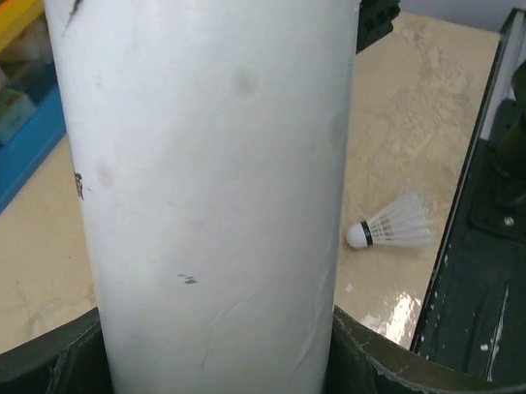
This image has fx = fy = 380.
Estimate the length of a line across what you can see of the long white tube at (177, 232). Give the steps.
True size: about 5.5 cm
Opposite edges: (85, 232), (338, 232)
Apparent size = 338 - 85 = 253 px
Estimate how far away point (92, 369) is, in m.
0.094
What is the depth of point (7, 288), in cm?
40.3
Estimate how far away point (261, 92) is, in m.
0.062
